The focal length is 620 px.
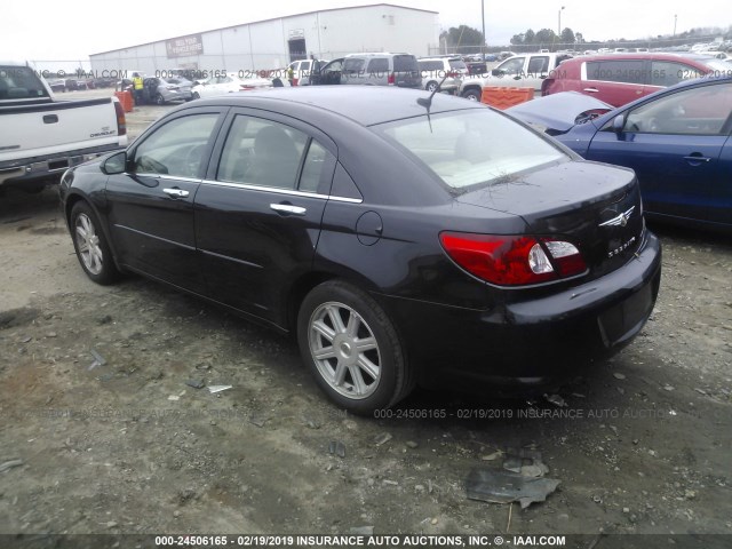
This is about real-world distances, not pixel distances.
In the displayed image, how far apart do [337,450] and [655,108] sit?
457 centimetres

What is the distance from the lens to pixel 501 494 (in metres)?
2.64

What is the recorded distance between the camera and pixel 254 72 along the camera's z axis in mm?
44406

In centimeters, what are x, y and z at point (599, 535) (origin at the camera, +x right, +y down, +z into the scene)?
(90, 101, 239)

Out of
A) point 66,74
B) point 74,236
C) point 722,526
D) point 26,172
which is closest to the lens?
point 722,526

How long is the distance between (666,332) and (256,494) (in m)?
2.80

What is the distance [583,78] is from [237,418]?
34.2 ft

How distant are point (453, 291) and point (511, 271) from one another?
0.84 ft

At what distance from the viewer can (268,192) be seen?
3.38 meters

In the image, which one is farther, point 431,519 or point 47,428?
point 47,428

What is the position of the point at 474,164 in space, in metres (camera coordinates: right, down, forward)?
(0.56, -0.57, 3.21)

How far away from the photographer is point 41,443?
10.2 ft

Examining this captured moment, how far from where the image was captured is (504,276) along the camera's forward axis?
255 centimetres

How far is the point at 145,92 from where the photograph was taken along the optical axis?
3120 centimetres

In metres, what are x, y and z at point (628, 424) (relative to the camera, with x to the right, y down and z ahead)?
(1.30, 0.75, 3.08)

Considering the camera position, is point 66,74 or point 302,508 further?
point 66,74

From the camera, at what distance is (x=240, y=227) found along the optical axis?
3.48m

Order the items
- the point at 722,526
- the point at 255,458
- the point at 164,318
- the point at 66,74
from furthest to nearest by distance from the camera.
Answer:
1. the point at 66,74
2. the point at 164,318
3. the point at 255,458
4. the point at 722,526

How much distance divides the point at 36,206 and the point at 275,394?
6.58 m

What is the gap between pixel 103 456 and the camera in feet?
9.74

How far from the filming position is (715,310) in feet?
14.1

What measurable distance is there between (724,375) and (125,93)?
26.7 metres
